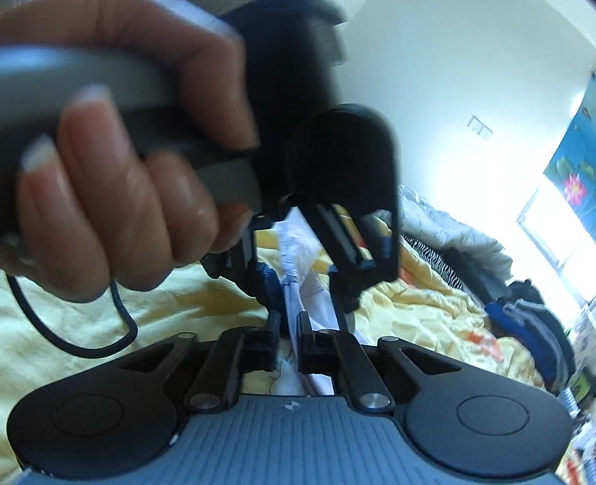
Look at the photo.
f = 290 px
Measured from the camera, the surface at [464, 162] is 1610 mm away.
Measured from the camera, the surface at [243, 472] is 36 mm away.
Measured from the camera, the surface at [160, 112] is 68 mm away.
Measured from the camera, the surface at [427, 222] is 824 mm away.
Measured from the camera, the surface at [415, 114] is 1655 mm away.
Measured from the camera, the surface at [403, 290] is 391 mm away.
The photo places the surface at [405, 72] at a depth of 1592 mm.
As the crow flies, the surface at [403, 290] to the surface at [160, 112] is 388 mm.
